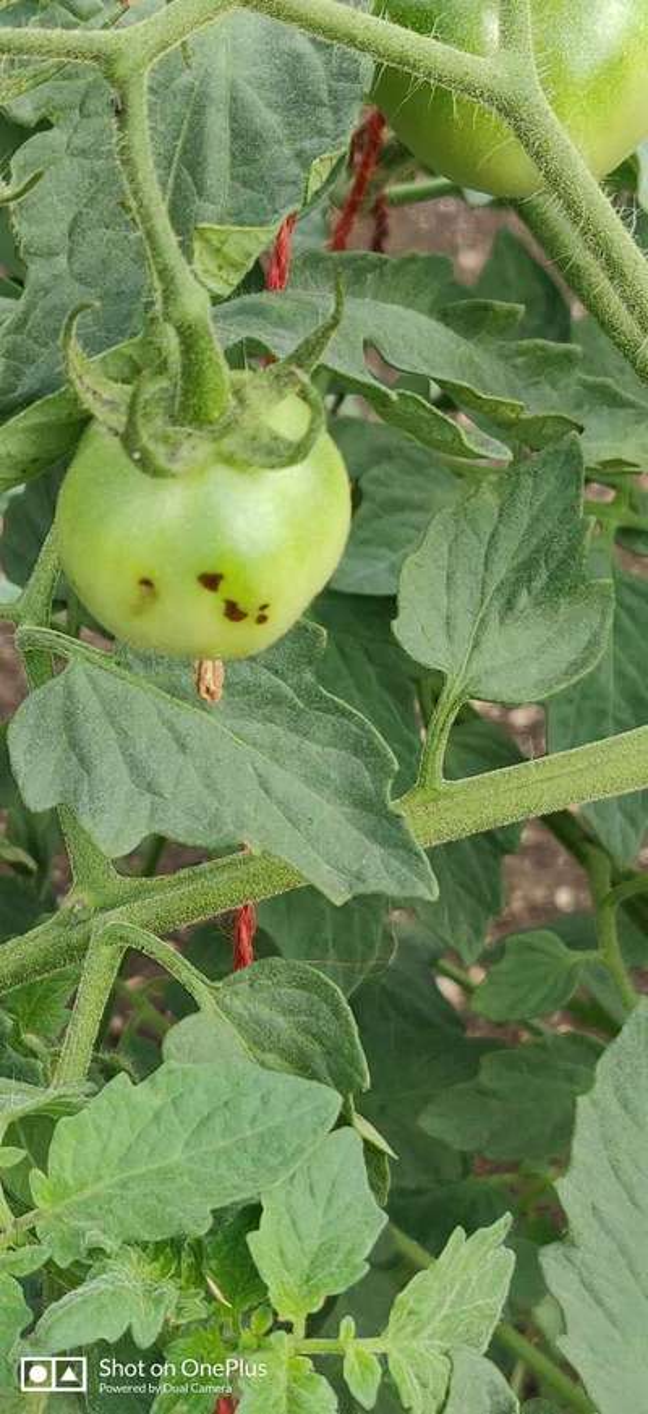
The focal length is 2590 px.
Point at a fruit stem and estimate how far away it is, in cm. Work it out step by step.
Location: (169, 263)
Edge pixels: (117, 65), (214, 421)
Size in pixels = √((214 − 117)² + (421 − 65)²) = 369 px
True size ≈ 4.7 cm
Depth = focal length × true size ÷ size in pixels = 2590 × 4.7 ÷ 369 = 33.0 cm
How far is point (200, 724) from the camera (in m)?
0.395
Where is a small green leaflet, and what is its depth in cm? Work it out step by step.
Location: (229, 744)
Edge pixels: (21, 708), (423, 854)
Size in pixels = √((423 − 21)² + (854 − 708)²) = 428 px
True size ≈ 6.4 cm
Depth = focal length × true size ÷ size in pixels = 2590 × 6.4 ÷ 428 = 38.7 cm
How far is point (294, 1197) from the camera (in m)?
0.366
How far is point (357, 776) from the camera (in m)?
0.388
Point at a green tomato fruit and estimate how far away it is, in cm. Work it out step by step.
Location: (203, 541)
Edge pixels: (60, 554), (349, 525)
Size in pixels = √((349 − 60)² + (554 − 525)²) = 290 px
True size ≈ 3.7 cm
Depth = focal length × true size ÷ size in pixels = 2590 × 3.7 ÷ 290 = 33.0 cm
